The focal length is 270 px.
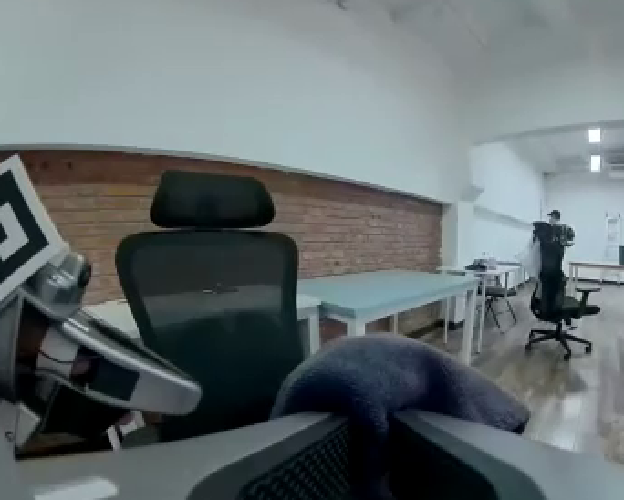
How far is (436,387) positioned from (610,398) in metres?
2.142

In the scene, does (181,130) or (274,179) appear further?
(274,179)

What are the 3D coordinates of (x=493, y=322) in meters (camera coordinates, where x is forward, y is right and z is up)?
(2.724, 2.120, -0.839)

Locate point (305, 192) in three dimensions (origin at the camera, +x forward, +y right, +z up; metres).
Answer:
(1.777, -0.045, 0.365)

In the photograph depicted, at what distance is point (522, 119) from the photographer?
2064 mm

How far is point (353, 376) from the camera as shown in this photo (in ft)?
0.318

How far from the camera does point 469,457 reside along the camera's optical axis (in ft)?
0.181

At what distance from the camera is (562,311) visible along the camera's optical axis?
161.9cm

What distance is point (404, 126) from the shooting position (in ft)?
7.000

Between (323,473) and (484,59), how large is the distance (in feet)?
11.742

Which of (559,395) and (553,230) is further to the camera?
(553,230)

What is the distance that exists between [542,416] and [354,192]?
1927 mm

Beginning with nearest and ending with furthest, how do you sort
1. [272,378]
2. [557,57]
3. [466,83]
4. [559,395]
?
[272,378] → [559,395] → [557,57] → [466,83]

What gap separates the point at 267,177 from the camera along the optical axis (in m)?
1.626

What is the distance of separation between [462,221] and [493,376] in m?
1.678

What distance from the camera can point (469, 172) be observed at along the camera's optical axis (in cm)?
246.9

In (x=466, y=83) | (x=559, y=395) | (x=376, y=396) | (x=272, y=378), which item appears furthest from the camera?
(x=466, y=83)

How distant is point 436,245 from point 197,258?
2533 millimetres

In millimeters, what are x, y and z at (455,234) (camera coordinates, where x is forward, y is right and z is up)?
(2643, 1487, 187)

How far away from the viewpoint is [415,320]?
2.485m

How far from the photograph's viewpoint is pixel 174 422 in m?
0.609

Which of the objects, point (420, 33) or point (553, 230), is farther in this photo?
point (420, 33)

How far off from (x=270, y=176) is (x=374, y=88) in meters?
1.087
